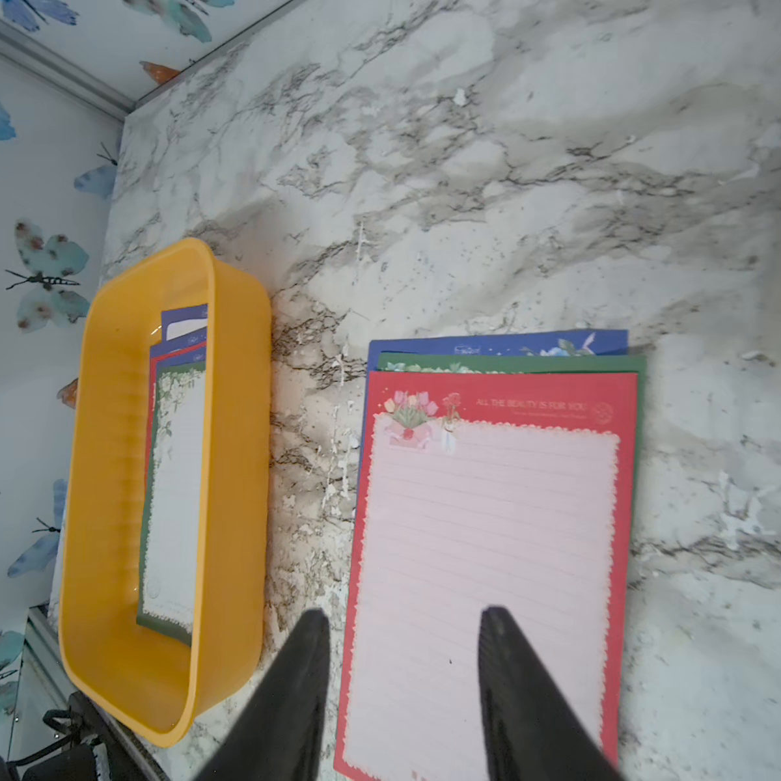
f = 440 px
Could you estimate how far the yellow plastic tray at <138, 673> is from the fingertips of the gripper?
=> 16.2in in a straight line.
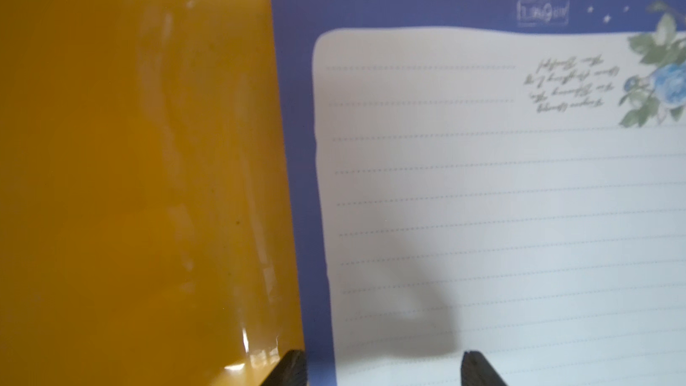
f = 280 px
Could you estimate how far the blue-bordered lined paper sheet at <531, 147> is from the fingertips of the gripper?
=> 3.3in in a straight line.
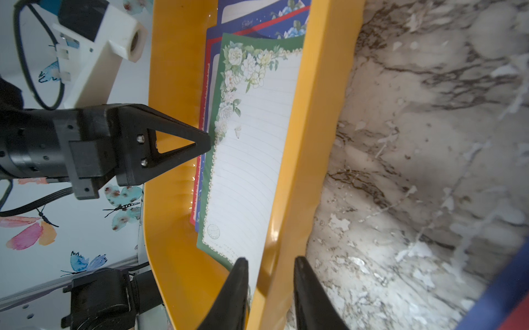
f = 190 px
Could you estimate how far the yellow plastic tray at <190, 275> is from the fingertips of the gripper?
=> 7.7in in a straight line.
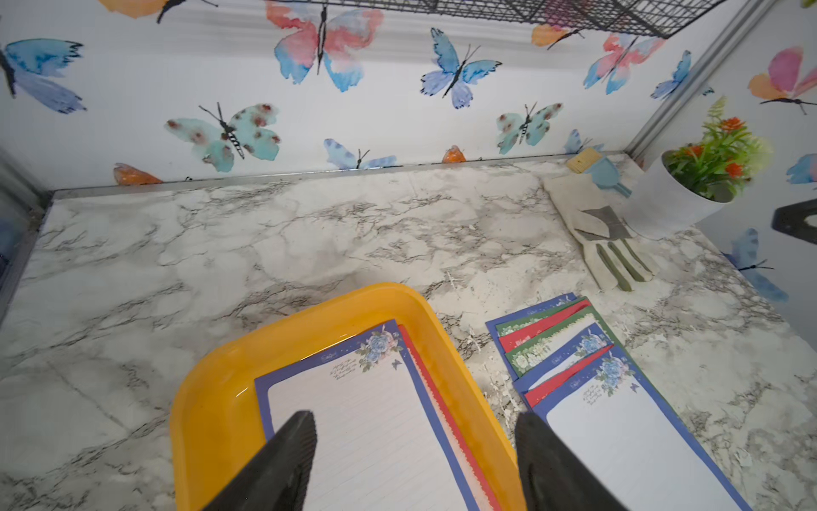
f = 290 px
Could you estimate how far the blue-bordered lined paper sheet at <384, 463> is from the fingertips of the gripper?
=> 9.8in in a straight line.
